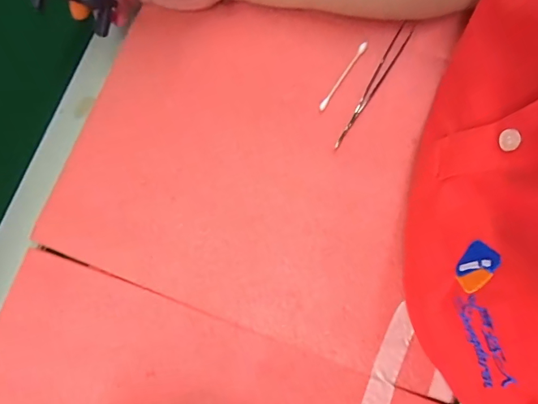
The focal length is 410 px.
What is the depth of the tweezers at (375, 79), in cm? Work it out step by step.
Edges: (409, 24), (336, 149)
Actual size across the line of sight ≈ 12.1 cm
Size in the image = √((409 − 336)² + (149 − 24)²) = 145 px
Distance = focal length × actual size / size in the image = 410 × 12.1 / 145 = 34.2 cm
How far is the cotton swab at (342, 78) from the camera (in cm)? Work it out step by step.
Edges: (367, 41), (319, 111)
Actual size across the line of sight ≈ 7.1 cm
Size in the image = √((367 − 319)² + (111 − 41)²) = 85 px
Distance = focal length × actual size / size in the image = 410 × 7.1 / 85 = 34.2 cm
